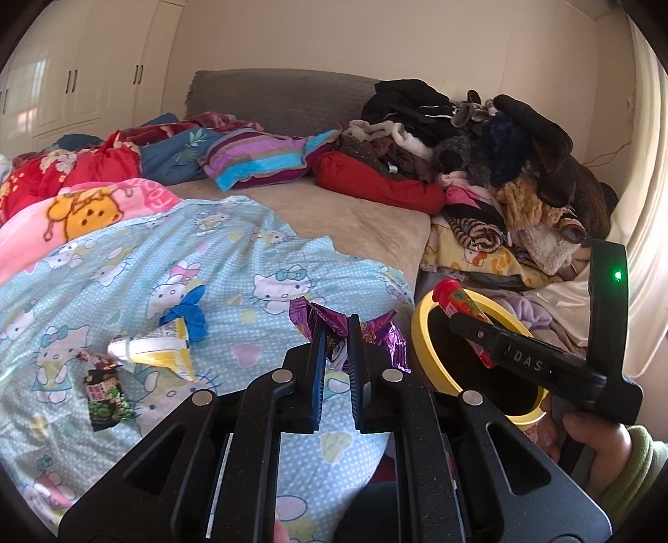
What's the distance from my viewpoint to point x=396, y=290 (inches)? 17.8 in.
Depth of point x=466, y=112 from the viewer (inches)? 33.5 in.
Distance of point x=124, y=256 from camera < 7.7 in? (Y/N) N.
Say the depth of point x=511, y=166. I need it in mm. 750 mm.
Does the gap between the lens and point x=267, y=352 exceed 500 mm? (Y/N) N.
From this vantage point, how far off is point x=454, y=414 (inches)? 2.4 in.
